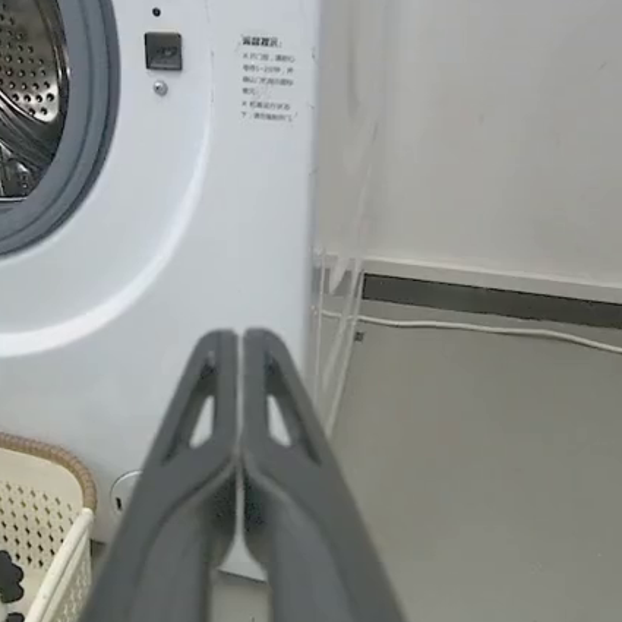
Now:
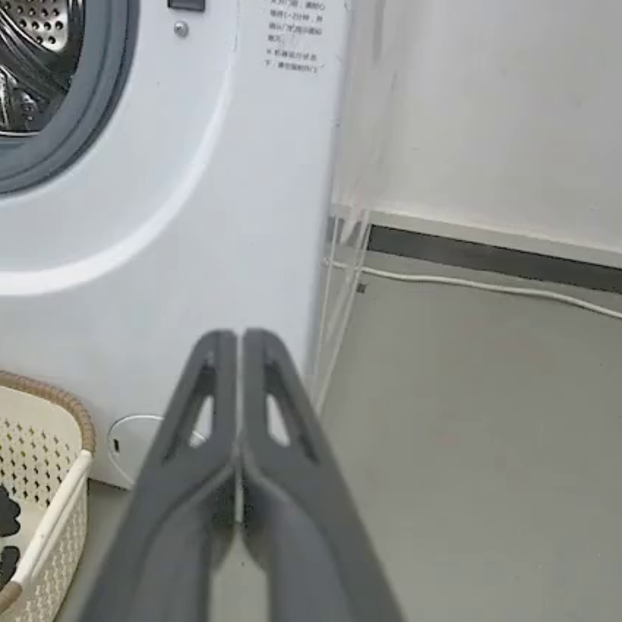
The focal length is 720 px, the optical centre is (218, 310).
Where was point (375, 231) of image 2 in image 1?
[368, 280]
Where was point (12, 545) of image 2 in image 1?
[15, 611]
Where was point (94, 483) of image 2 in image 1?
[96, 544]
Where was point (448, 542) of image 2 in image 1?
[462, 587]
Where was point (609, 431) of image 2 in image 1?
[617, 465]
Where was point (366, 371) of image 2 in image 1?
[368, 418]
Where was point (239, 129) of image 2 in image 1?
[221, 179]
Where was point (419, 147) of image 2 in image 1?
[406, 195]
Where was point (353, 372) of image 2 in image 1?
[355, 420]
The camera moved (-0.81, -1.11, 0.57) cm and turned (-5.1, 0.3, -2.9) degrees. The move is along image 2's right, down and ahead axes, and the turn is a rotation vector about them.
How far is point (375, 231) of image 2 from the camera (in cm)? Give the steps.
Same point in image 1: (368, 280)
Lens distortion: small
With the camera's turn undone = (368, 280) rotated by (5.1, -0.3, 2.9) degrees = (368, 223)
Disparity in y = 223 - 231 = -8 px, too small to triangulate
Depth by eye ≈ 103.3 cm
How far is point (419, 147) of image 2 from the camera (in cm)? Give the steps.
Same point in image 1: (406, 195)
Lens distortion: small
With the camera's turn undone = (406, 195) rotated by (5.1, -0.3, 2.9) degrees = (413, 138)
Disparity in y = 138 - 147 = -9 px, too small to triangulate
Depth by eye ≈ 94.4 cm
